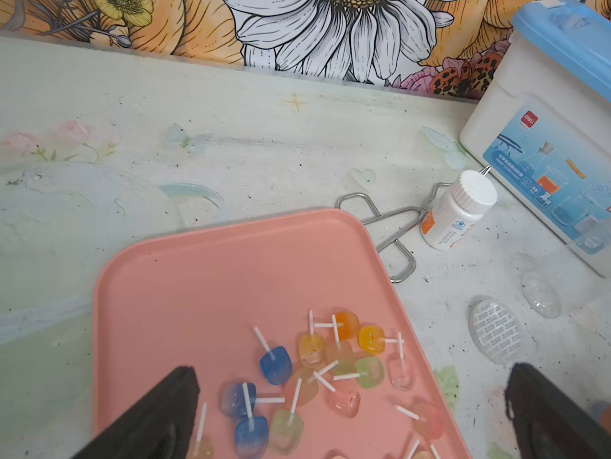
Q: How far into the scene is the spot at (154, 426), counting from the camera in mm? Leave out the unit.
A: 80
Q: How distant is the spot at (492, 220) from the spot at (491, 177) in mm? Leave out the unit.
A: 83
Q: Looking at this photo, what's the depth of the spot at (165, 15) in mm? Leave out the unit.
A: 420
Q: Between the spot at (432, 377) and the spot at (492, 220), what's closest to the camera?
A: spot at (432, 377)
